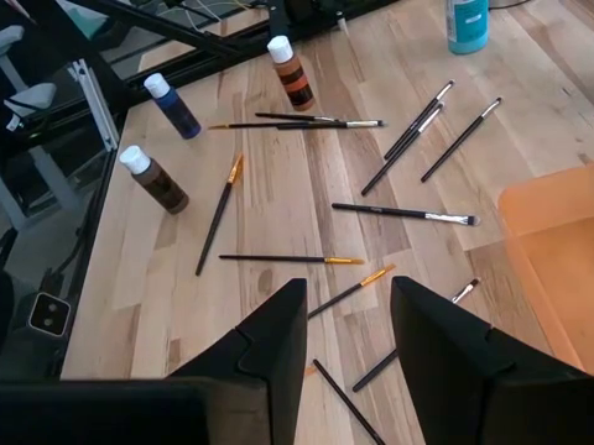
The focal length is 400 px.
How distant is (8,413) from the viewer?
0.121 feet

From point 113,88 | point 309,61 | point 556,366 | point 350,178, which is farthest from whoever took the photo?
point 113,88

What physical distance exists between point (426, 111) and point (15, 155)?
2.524ft

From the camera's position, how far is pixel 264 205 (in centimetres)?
48.5

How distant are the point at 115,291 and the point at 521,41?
1.925ft

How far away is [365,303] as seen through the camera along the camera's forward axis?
36.8cm

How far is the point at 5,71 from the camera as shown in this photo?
1.553 metres

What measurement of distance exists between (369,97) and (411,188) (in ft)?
0.560

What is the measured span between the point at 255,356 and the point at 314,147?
0.462 meters

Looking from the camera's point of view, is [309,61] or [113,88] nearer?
[309,61]

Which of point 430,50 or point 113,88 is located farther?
point 113,88

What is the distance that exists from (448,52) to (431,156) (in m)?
0.185

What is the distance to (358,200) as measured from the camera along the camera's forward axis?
0.438 m

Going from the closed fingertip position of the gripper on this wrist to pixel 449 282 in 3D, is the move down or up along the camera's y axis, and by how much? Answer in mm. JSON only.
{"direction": "down", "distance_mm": 35}

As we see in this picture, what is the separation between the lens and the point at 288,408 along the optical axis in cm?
7.6

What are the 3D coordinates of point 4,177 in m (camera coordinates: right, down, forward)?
(-0.885, -0.137, 1.259)

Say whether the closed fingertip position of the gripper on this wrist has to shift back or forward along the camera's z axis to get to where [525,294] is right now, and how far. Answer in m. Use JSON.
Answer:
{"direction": "forward", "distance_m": 0.213}

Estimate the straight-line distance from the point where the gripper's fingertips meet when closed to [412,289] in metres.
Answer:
0.018

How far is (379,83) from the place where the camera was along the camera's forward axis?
0.539m

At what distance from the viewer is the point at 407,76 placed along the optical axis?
526 millimetres

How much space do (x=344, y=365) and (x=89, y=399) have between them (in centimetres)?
33.0

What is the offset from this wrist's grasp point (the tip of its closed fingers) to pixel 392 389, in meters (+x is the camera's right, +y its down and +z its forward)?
(0.061, 0.115, 0.209)

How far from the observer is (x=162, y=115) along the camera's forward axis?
68.9cm

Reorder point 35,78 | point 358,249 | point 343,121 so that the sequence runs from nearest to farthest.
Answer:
point 358,249 < point 343,121 < point 35,78

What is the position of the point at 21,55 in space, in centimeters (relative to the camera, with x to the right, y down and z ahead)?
(-104.7, -63.9, 157.9)

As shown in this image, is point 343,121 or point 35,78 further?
point 35,78

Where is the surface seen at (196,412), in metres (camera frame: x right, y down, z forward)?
(-0.009, 0.017, 0.036)
